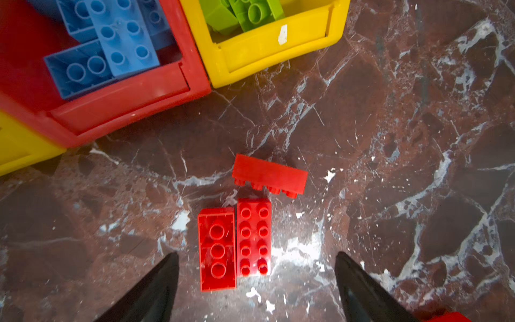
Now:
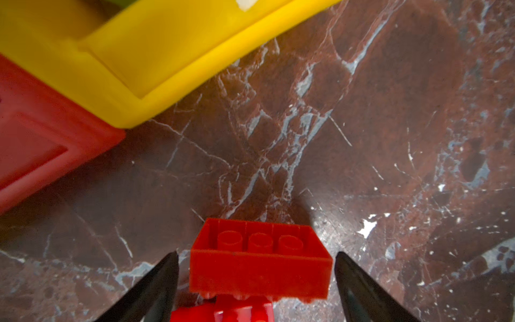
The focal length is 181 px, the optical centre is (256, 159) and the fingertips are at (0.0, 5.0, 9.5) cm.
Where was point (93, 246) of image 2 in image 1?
[164, 160]
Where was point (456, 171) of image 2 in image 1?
[381, 150]
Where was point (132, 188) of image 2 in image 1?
[195, 128]
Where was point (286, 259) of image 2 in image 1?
[285, 167]
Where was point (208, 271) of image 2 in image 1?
[244, 166]
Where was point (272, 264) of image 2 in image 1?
[277, 169]
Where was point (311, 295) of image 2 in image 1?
[295, 190]
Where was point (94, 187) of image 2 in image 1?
[173, 125]
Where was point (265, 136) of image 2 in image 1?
[277, 111]
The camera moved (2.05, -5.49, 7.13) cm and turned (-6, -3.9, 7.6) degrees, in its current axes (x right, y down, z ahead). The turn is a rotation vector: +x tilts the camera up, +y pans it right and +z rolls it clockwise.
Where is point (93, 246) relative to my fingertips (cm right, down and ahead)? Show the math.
In image 1: (164, 160)
Lens distortion: small
Without the rotation = (164, 160) rotated by (6, 3.9, -7.6) degrees = (179, 152)
Shift in y = 152 − 246 = -94 px
Pixels from centre = 152 − 159 = -7 px
Depth = (focal length × move down − pixels from centre × move ahead) ÷ shift = (181 × (-5.49) − (-7) × 7.13) ÷ (-94) = (-993.69 − (-49.91)) ÷ (-94) = -943.78 ÷ (-94) = 10.0 cm
Right of the camera ≈ -9.1 cm
Down from the camera ≈ 4.5 cm
From the fingertips = (right, down, depth) − fingertips = (-9.1, 4.5, 10.0) − (0.0, 5.0, 9.5) = (-9.1, -0.5, 0.5) cm
If I closed now, would that point be between the fingertips? no
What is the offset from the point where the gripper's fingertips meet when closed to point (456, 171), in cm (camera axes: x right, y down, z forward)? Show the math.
In image 1: (381, 150)
Lens distortion: small
Without the rotation = (381, 150) rotated by (6, 3.9, -7.6) degrees = (399, 111)
Shift in y = 111 − 171 = -60 px
Pixels from centre = 111 − 159 = -48 px
Depth = (focal length × move down − pixels from centre × move ahead) ÷ shift = (181 × (-5.49) − (-48) × 7.13) ÷ (-60) = (-993.69 − (-342.24)) ÷ (-60) = -651.45 ÷ (-60) = 10.9 cm
Right of the camera = (x − centre x) × depth ÷ focal length = (456 − 256) × 10.9 ÷ 181 = 12.0 cm
Down from the camera = (y − centre y) × depth ÷ focal length = (171 − 159) × 10.9 ÷ 181 = 0.7 cm
From the fingertips = (right, down, depth) − fingertips = (12.0, 0.7, 10.9) − (0.0, 5.0, 9.5) = (12.0, -4.3, 1.4) cm
If I closed now, would that point be between the fingertips? no
